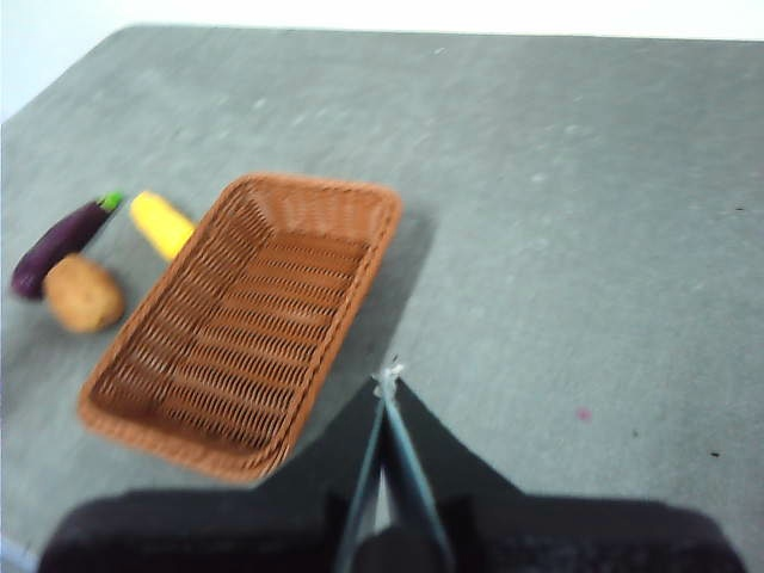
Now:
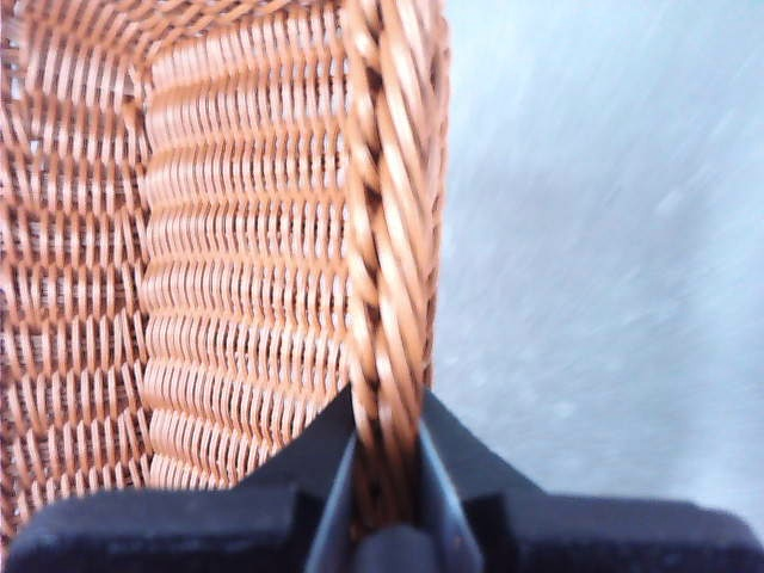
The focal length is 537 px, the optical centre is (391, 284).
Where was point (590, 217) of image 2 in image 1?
[482, 191]
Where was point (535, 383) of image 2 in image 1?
[450, 298]
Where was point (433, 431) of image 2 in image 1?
on the gripper
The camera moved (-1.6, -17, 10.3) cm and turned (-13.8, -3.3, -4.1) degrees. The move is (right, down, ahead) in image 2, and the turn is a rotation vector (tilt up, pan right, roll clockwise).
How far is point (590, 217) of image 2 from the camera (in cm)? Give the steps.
Same point in image 1: (482, 191)
Lens distortion: small
Corrected for the turn = (482, 191) rotated by (13.8, 3.3, 4.1) degrees = (534, 56)
Disparity in y = 56 - 217 = -161 px
Pixels from centre = 56 - 284 = -228 px
Depth = (focal length · move down - pixels from centre · move ahead) / disparity = (537 · (-17) - (-228) · 10.3) / (-161) = (-9129 - (-2348.4)) / (-161) = -6780.6 / (-161) = 42.1 cm
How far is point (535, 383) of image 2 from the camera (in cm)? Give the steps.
Same point in image 1: (450, 298)
Lens distortion: small
Corrected for the turn = (450, 298) rotated by (13.8, 3.3, 4.1) degrees = (487, 172)
Disparity in y = 172 - 383 = -211 px
Pixels from centre = 172 - 284 = -112 px
Depth = (focal length · move down - pixels from centre · move ahead) / disparity = (537 · (-17) - (-112) · 10.3) / (-211) = (-9129 - (-1153.6)) / (-211) = -7975.4 / (-211) = 37.8 cm
